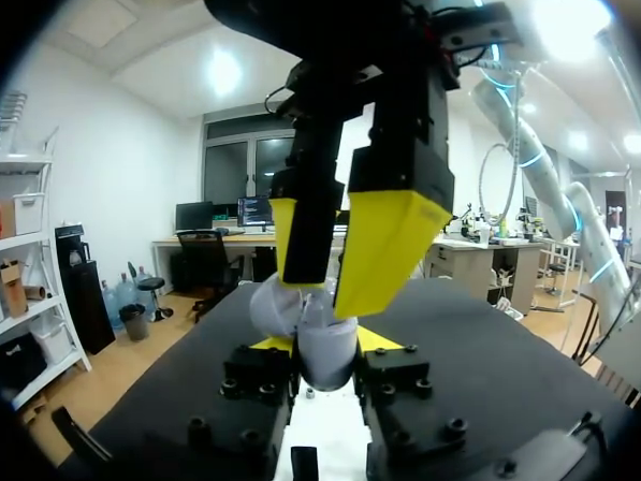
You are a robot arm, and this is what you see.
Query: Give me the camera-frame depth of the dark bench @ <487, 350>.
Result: 0.26 m
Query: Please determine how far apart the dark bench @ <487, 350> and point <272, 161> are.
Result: 3.10 m
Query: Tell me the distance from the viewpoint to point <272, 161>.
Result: 2.93 m
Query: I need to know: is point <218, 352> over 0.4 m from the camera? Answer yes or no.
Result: no
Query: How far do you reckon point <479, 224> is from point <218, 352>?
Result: 2.62 m
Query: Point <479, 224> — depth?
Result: 2.05 m
